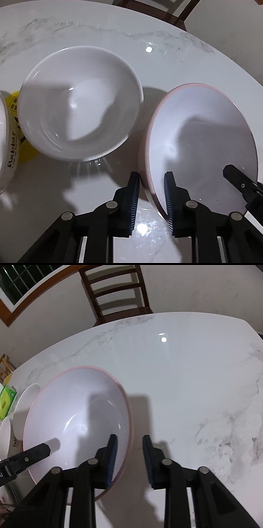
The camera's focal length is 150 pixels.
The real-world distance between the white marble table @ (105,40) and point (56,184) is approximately 230 millimeters.
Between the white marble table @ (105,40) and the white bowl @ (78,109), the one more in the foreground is the white bowl.
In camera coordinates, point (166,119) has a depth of 160 millimeters.
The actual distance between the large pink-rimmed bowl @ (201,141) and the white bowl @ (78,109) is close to 161 millimeters.
